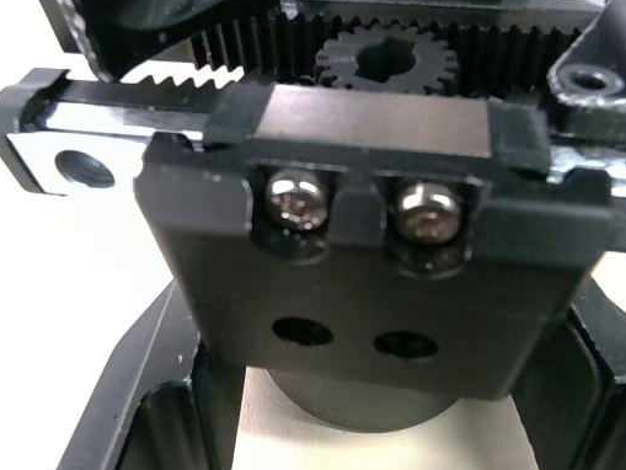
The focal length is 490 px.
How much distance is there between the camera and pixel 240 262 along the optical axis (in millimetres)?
48

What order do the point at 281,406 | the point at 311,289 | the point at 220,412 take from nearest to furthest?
the point at 311,289 < the point at 220,412 < the point at 281,406

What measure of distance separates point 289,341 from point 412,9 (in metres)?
0.044

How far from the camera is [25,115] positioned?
5.3 cm

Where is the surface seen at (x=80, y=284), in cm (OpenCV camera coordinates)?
(-5.0, 1.1, 10.7)

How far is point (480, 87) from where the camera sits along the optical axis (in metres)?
0.065

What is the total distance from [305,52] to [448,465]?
71mm

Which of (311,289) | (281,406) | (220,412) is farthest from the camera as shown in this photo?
(281,406)

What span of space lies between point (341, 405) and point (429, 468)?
21 mm

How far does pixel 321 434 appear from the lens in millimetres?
88

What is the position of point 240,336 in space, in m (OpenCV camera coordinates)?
(-0.008, 0.011, 0.057)

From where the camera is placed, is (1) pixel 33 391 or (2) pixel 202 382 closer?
(2) pixel 202 382

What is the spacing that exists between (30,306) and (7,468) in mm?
32

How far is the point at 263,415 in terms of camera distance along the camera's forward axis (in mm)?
91

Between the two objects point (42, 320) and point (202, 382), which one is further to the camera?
point (42, 320)

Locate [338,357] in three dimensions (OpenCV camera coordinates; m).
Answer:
(0.003, 0.014, 0.056)

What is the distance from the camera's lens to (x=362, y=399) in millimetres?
75

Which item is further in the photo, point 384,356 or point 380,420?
point 380,420

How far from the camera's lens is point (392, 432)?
0.286 ft

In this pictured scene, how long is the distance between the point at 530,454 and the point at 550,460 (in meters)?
0.017

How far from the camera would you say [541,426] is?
7.1 cm

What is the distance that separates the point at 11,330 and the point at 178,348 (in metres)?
0.058

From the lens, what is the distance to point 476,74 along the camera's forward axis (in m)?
0.064
